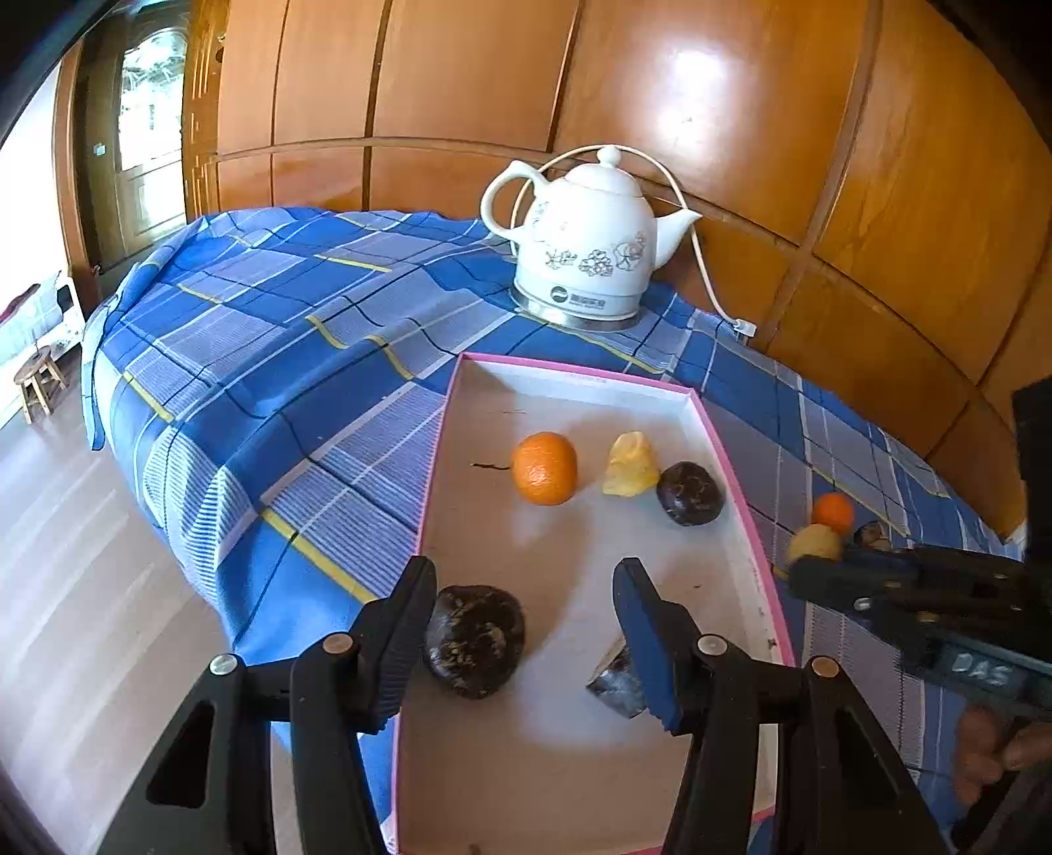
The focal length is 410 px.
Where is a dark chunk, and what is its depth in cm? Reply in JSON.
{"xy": [618, 681], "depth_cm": 14.4}
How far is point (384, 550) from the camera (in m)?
0.201
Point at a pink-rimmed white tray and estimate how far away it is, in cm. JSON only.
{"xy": [592, 559], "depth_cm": 21.8}
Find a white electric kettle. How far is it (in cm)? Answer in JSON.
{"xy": [585, 256], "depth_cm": 35.5}
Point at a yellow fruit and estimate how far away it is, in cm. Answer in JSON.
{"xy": [630, 465], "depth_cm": 23.0}
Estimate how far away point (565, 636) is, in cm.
18.5
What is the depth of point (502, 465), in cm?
25.4
